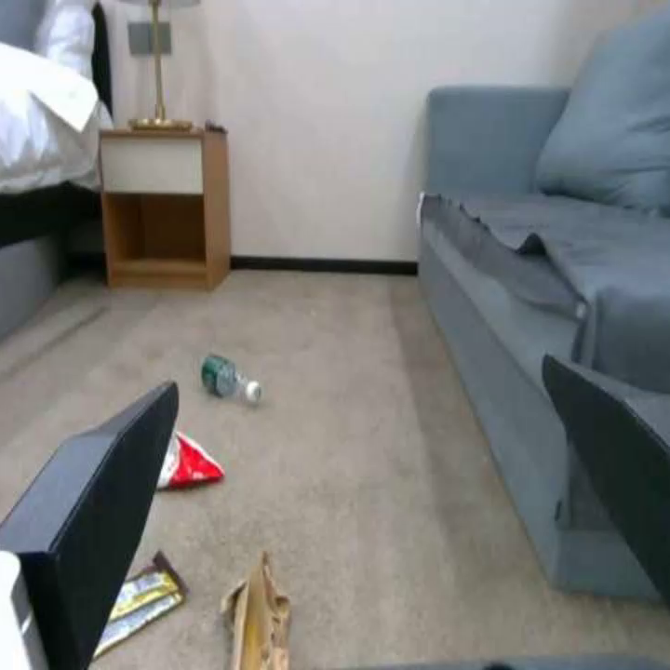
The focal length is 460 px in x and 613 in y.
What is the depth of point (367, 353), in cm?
123.9
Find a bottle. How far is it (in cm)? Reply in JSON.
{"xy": [221, 378], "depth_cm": 99.0}
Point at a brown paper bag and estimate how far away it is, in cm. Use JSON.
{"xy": [256, 608], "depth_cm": 48.4}
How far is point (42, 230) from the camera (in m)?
1.440
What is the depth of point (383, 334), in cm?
136.7
